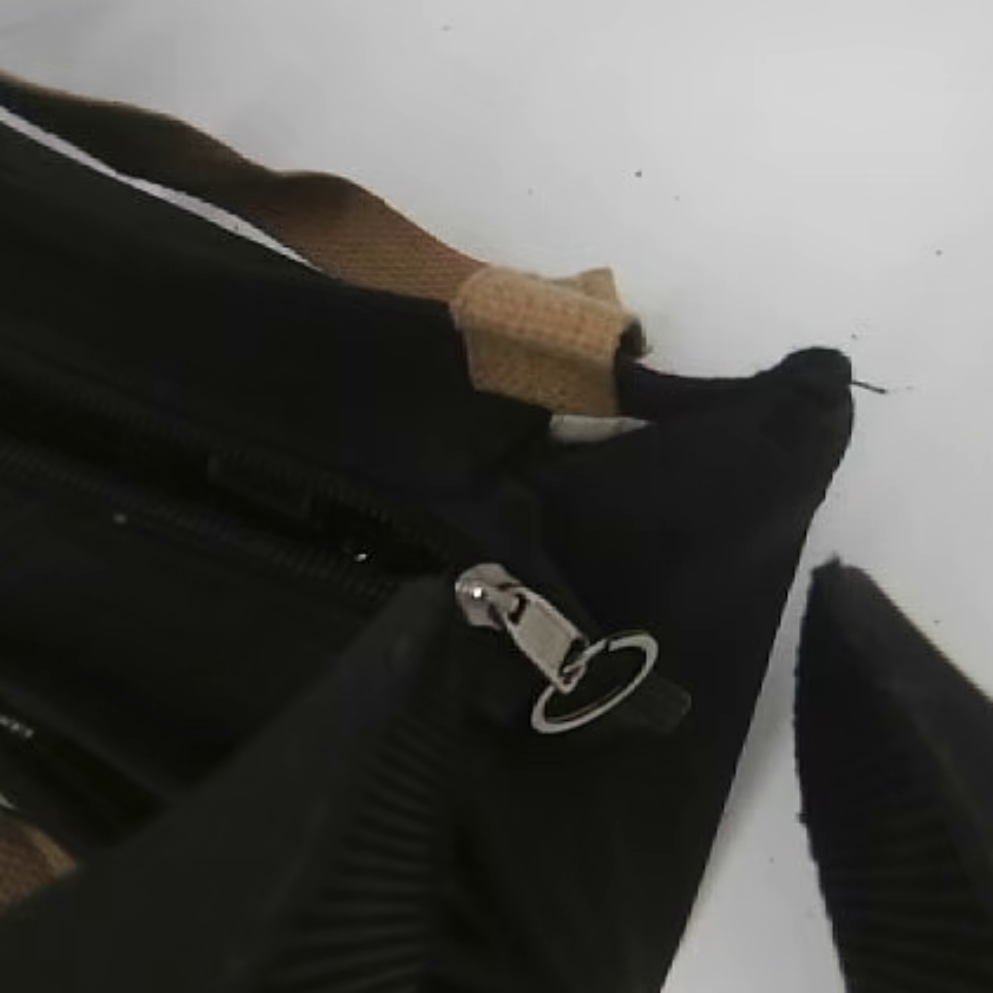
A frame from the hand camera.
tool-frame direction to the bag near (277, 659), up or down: Down.
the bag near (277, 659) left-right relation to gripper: Left.
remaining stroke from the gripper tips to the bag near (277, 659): 3.4 cm.
